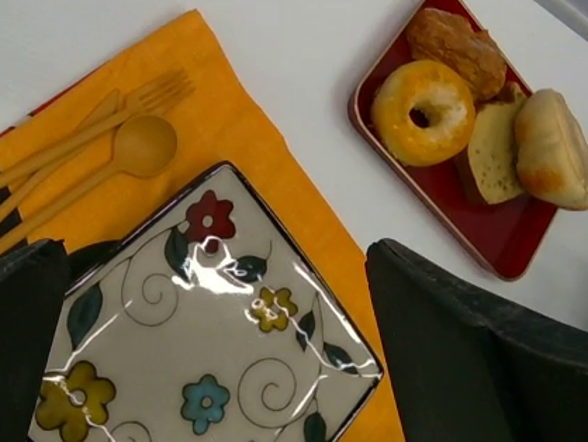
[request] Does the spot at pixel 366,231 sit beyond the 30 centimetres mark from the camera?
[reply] Yes.
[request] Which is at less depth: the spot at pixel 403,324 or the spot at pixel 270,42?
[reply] The spot at pixel 403,324.
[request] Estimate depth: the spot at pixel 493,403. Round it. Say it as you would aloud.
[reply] Nine centimetres.
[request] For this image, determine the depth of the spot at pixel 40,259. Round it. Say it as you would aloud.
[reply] Thirteen centimetres.
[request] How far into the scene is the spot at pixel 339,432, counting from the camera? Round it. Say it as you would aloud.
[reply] Forty-two centimetres.
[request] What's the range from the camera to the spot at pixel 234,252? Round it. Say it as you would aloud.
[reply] Thirty-eight centimetres.
